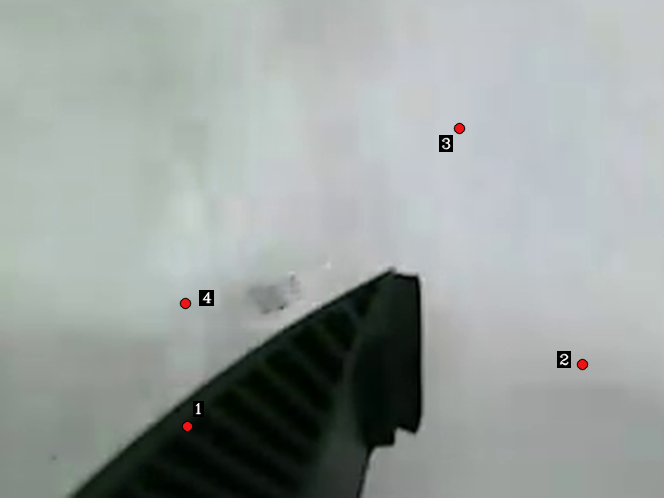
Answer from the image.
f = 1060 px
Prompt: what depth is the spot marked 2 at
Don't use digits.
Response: Two hundred ten millimetres.

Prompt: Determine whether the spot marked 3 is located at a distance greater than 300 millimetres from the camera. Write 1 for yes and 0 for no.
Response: 0

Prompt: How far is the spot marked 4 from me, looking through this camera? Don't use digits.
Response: Two hundred four millimetres.

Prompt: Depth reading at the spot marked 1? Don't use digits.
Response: One hundred eight millimetres.

